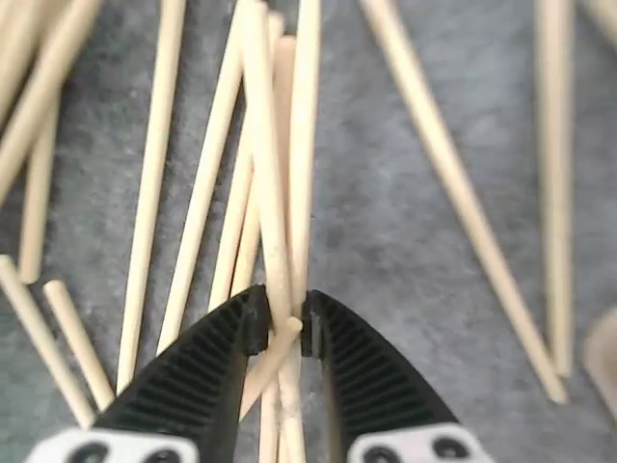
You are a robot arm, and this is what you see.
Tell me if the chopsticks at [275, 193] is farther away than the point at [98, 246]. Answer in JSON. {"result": false}
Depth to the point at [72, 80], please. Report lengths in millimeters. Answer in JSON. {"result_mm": 122}
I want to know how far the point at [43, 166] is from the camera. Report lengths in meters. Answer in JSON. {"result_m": 0.127}
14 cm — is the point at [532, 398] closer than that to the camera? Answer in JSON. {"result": false}
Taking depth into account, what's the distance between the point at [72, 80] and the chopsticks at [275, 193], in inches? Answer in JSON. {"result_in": 2.6}
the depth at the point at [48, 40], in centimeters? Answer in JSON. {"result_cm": 11.3}
